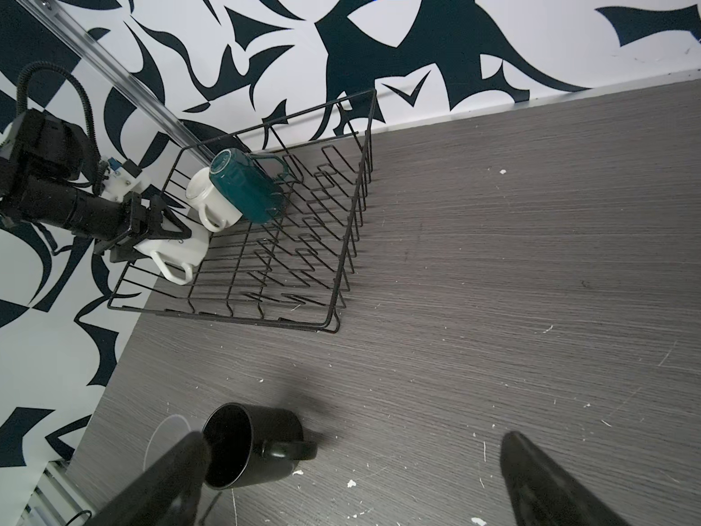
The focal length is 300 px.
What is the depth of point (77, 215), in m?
0.40
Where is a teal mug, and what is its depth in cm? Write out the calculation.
Location: (246, 186)
Edge pixels: (209, 176), (282, 193)
Size in the image = sqrt((282 - 209)^2 + (193 - 176)^2) = 75 px
Real size: about 12.0 cm
Distance from the camera = focal length * real size / size in the image = 300 * 12.0 / 75 = 48.0 cm
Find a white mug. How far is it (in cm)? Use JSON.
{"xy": [219, 215], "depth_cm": 56.5}
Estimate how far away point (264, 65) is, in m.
0.56
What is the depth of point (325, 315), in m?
0.46
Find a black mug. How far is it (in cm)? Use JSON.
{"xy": [253, 436], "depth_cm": 32.0}
